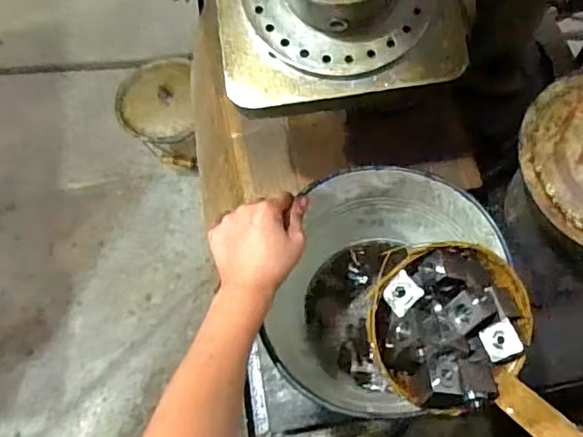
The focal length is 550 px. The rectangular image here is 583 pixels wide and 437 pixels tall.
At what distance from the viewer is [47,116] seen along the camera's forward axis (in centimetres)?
179.1

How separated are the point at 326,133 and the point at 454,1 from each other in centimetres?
26.6

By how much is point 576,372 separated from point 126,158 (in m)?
1.450

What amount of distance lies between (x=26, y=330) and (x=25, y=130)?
0.619 meters

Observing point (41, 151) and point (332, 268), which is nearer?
point (332, 268)

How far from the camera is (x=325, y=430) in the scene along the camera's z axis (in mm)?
753

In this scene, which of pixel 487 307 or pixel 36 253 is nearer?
pixel 487 307

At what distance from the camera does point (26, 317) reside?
1.552 meters

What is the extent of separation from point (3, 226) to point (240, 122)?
45.55 inches

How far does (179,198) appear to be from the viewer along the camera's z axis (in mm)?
1580

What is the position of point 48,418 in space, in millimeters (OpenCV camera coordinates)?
(-570, 477, 1441)

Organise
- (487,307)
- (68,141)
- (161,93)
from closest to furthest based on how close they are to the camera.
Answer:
(487,307), (161,93), (68,141)

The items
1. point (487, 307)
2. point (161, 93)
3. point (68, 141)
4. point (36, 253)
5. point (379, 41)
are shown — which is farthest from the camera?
point (68, 141)

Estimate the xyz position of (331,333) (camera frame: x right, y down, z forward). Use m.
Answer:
(0.051, 0.133, 0.649)

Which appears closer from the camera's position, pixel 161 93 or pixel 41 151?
pixel 161 93

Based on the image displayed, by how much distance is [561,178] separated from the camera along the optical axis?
1.919 feet

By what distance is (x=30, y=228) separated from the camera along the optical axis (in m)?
1.648

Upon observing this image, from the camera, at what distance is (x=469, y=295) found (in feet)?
1.441

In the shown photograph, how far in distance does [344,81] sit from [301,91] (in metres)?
0.047

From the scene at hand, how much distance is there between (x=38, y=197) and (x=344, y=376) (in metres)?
1.325

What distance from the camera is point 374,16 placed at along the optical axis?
0.571 meters

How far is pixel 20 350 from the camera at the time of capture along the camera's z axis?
4.948ft

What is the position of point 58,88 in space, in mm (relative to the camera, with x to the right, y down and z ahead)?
(-717, -417, 1819)
